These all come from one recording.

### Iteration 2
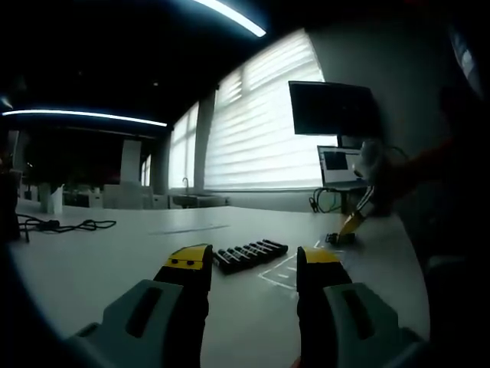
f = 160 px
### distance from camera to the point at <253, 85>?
1.89 meters

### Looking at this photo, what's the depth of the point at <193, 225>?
0.65 meters

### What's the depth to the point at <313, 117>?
0.88 meters

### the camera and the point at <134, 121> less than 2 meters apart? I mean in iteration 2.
No


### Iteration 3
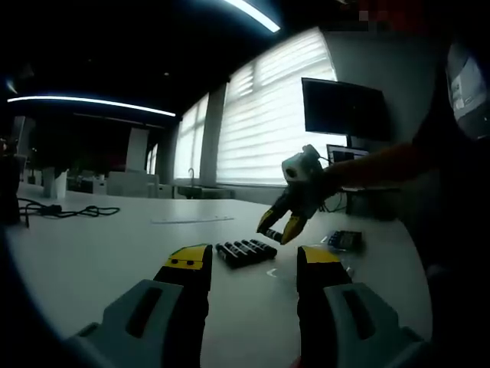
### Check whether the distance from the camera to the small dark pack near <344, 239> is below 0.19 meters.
No

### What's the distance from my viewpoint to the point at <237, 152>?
2.13 meters

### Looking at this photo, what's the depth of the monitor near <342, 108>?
0.87 meters


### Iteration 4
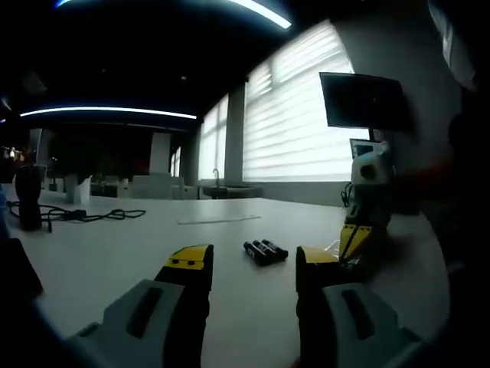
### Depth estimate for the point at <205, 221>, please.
0.49 meters

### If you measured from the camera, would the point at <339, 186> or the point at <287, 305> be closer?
The point at <287, 305>

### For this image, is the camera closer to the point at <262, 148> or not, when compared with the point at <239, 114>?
Yes

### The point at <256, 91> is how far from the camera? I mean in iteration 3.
1.94 meters

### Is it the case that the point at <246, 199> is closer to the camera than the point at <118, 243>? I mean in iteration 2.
No


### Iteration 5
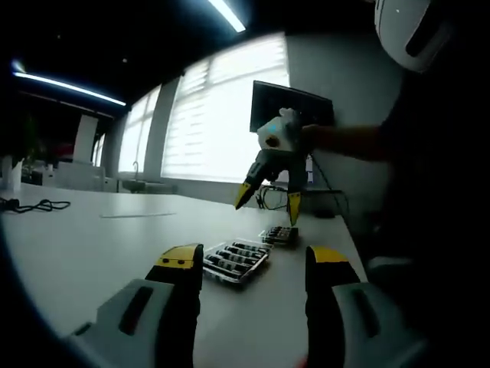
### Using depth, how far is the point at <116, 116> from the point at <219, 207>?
5.76 meters

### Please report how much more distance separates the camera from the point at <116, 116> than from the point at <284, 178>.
2.91 meters

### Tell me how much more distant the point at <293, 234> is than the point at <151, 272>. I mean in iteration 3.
0.10 meters

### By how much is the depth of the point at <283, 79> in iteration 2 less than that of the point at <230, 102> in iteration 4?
1.59 meters

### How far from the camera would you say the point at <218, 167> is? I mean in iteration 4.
3.40 meters

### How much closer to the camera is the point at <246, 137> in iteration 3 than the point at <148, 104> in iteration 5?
0.87 meters

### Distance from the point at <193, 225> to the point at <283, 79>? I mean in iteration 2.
1.71 meters

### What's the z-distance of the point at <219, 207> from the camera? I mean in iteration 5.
0.85 meters

